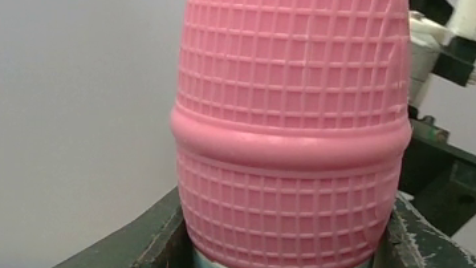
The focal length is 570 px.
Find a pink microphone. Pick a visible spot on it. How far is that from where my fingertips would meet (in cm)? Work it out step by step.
Where the fingertips would meet: at (289, 193), depth ≈ 14.8 cm
Pink microphone: at (289, 124), depth ≈ 9.6 cm
Ahead = object depth − fingertip depth = 9.6 − 14.8 = -5.2 cm
Right of the fingertips ≈ 0.3 cm
Down from the fingertips ≈ -2.0 cm
Straight-line distance = √(ahead² + right² + down²) = √((-5.2)² + 0.3² + (-2.0)²) = 5.6 cm
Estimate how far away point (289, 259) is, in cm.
9.8
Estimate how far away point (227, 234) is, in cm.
10.1
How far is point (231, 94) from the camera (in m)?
0.097
